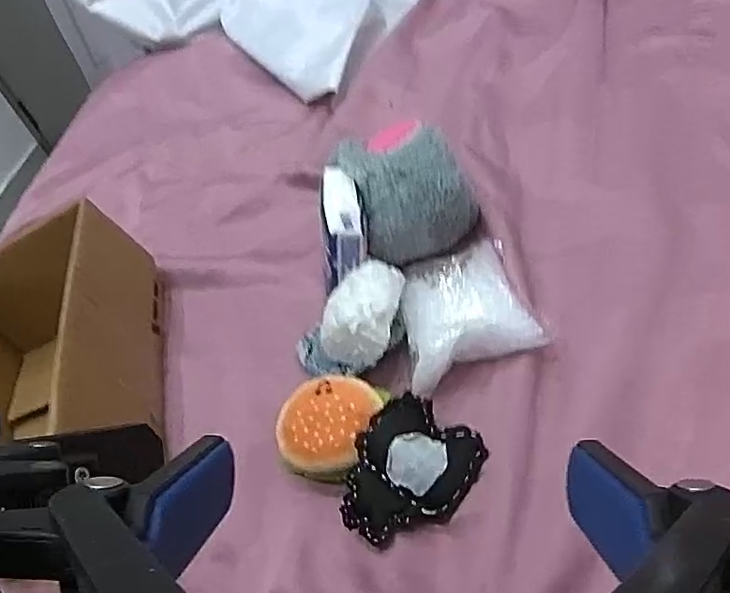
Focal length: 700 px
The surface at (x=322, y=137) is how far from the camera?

0.517 m.

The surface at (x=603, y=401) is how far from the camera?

0.307 m.

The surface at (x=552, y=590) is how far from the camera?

0.263 m.

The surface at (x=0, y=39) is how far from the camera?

1.472 m.

